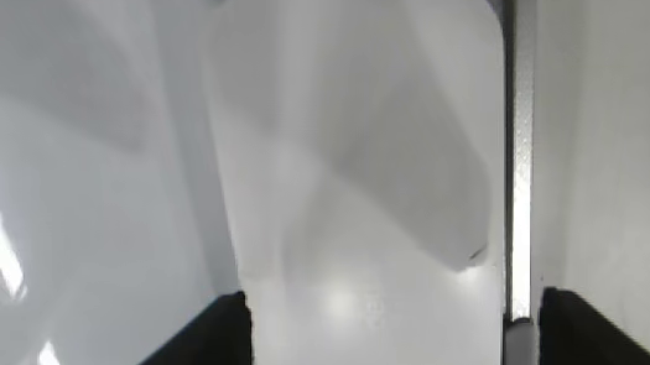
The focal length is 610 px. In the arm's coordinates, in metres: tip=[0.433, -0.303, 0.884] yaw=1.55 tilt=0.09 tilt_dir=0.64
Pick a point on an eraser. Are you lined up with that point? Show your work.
Eraser: at (360, 214)
Going straight down, the gripper lands at: (386, 268)
Offset right in the picture ≈ -0.005 m
Offset up in the picture ≈ 0.014 m
Picture right, in the arm's axes = (cos(yaw), sin(yaw)) = (cos(1.55), sin(1.55)) = (0.021, 1.000)
Picture up, in the arm's axes = (-sin(yaw), cos(yaw)) = (-1.000, 0.021)
Move = offset right × picture right + offset up × picture up = -0.005 × (0.021, 1.000) + 0.014 × (-1.000, 0.021) = (-0.014, -0.005) m
Target = tip + move = (0.433, -0.303) + (-0.014, -0.005) = (0.419, -0.308) m
Distance to move = √((-0.014)² + (-0.005)²) = 0.015 m
Lined up (within 0.02 m)? 0.015 < 0.02, so yes
